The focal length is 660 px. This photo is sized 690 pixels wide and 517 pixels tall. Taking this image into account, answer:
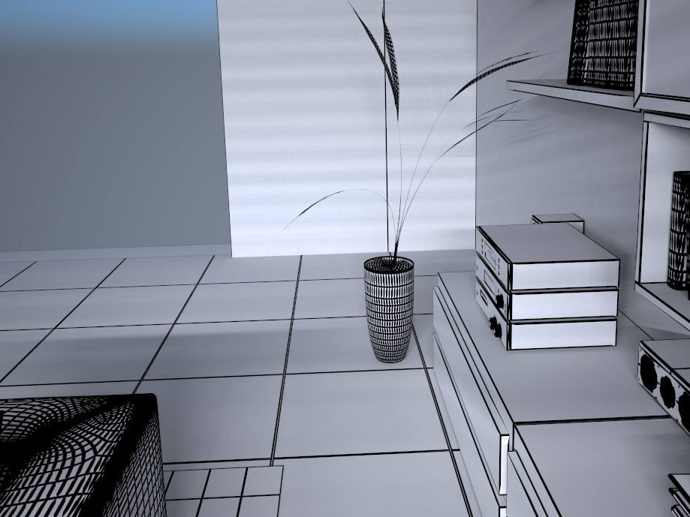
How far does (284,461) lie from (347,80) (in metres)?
2.65

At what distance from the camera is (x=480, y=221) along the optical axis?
436 cm

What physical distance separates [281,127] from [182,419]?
2254mm

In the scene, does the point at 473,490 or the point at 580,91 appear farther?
the point at 473,490

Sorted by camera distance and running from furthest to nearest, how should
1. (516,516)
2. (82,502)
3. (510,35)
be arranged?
(510,35) > (516,516) > (82,502)

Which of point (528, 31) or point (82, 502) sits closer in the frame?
point (82, 502)

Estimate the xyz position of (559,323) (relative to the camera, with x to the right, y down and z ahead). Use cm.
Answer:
(63, 19, 197)

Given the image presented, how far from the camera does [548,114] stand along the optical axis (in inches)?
113

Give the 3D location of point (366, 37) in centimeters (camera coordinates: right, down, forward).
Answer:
(14, -142, 413)

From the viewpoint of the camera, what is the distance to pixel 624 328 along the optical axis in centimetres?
214

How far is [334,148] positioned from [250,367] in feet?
6.06

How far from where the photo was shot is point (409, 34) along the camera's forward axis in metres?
4.14

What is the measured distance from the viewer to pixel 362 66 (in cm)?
419

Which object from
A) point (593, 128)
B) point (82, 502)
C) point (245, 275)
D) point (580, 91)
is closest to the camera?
point (82, 502)

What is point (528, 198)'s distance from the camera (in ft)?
10.7

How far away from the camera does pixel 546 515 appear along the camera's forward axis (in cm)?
140

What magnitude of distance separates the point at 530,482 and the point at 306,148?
3153mm

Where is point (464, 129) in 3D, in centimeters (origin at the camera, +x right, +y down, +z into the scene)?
(80, -86, 433)

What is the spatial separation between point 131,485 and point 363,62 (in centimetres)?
330

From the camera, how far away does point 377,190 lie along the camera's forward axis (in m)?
4.44

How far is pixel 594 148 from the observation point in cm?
239

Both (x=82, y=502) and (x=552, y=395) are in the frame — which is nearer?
(x=82, y=502)

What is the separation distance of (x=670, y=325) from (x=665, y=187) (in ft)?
2.16
